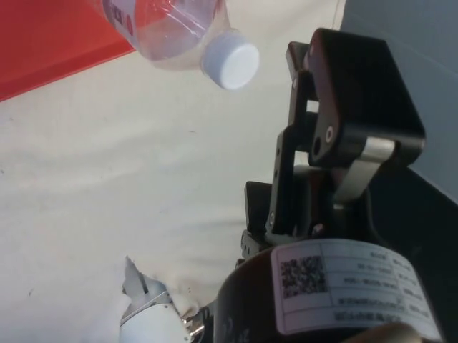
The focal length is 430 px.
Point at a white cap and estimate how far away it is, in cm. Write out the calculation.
Location: (231, 57)
Edges: (209, 42), (251, 78)
Size in pixels = √((251 − 209)² + (78 − 42)²) = 55 px
True size ≈ 3.4 cm
Depth = focal length × true size / size in pixels = 430 × 3.4 / 55 = 26.6 cm
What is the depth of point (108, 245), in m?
0.687
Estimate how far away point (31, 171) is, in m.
0.503
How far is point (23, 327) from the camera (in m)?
0.692
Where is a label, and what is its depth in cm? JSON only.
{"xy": [117, 12], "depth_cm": 29.0}
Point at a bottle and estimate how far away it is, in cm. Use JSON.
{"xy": [179, 33], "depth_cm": 26.3}
